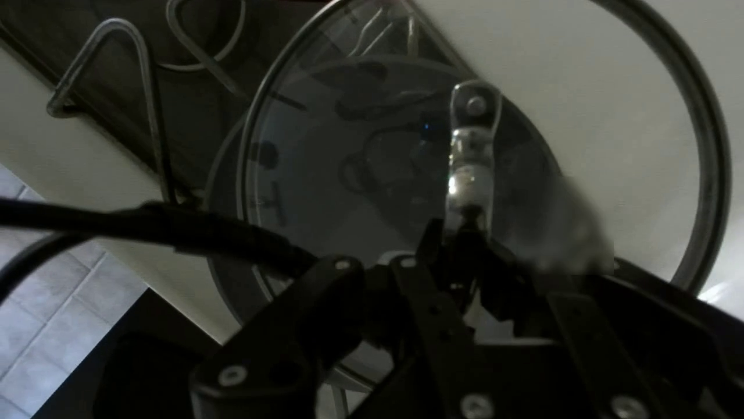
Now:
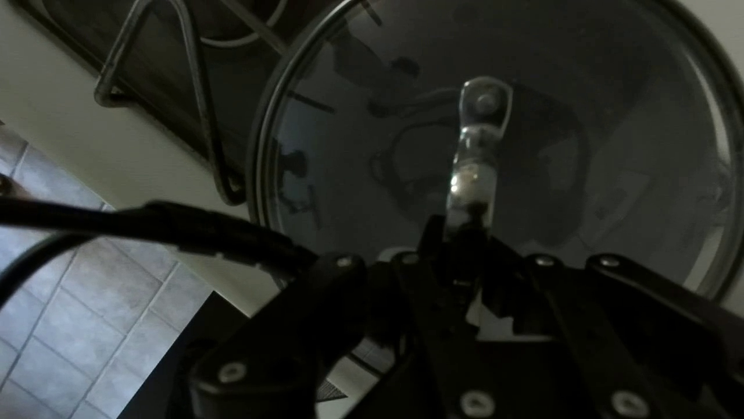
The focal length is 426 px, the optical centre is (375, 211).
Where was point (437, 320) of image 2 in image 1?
on the gripper
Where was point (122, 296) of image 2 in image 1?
[44, 282]
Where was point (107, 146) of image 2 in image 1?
[54, 152]
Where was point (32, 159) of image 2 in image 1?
out of view
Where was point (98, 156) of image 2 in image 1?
[44, 160]
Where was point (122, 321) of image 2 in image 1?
[42, 308]
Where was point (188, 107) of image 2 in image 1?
[138, 121]
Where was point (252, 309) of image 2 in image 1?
[191, 309]
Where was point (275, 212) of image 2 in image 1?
hidden
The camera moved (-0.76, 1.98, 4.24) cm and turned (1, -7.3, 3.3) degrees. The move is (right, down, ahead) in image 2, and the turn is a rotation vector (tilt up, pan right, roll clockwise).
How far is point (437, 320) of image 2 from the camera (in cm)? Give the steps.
In image 1: it moves with the camera, so can't triangulate
Estimated depth ≈ 9.2 cm
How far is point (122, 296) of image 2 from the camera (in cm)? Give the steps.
In image 1: (44, 282)
Lens distortion: small
Without the rotation = (44, 282) rotated by (-1, 7.3, -3.3) degrees = (127, 299)
Parallax in x = 127 − 122 = 5 px, too small to triangulate
Estimated depth ≈ 151.1 cm
